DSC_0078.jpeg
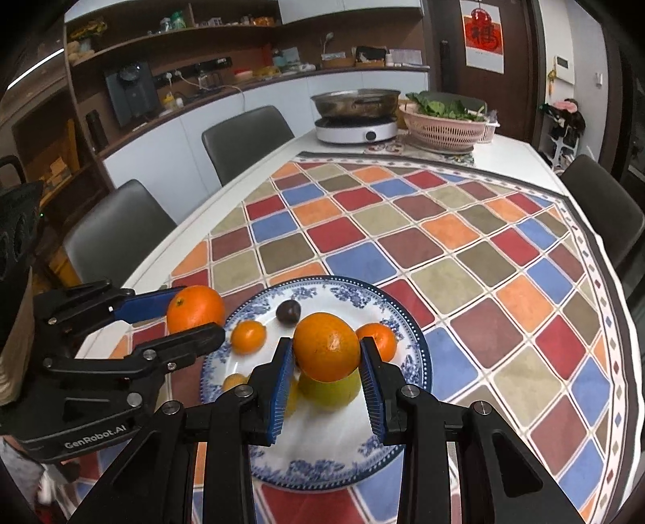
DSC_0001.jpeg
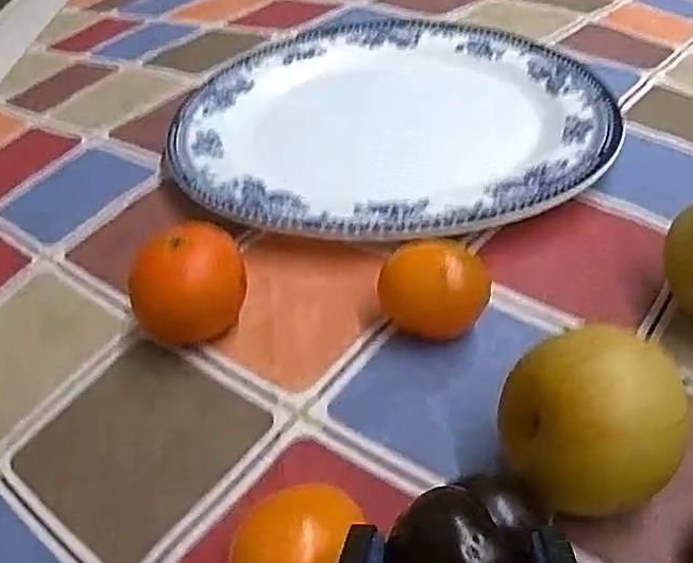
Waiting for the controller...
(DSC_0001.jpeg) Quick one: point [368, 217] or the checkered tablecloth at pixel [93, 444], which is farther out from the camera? Point [368, 217]
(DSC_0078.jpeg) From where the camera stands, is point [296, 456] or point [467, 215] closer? Point [296, 456]
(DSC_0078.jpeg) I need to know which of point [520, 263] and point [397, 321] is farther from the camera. Point [520, 263]
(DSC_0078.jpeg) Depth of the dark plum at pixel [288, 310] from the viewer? 242 millimetres
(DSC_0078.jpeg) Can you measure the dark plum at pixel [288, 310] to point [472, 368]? 189 millimetres
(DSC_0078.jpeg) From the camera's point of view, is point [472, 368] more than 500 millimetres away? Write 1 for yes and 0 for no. 0
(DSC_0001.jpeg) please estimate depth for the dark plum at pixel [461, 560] 102 millimetres
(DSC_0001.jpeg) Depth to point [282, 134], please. 313 millimetres
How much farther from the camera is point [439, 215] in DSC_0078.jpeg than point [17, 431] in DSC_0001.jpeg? 156 millimetres
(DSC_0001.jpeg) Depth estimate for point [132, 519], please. 171 millimetres
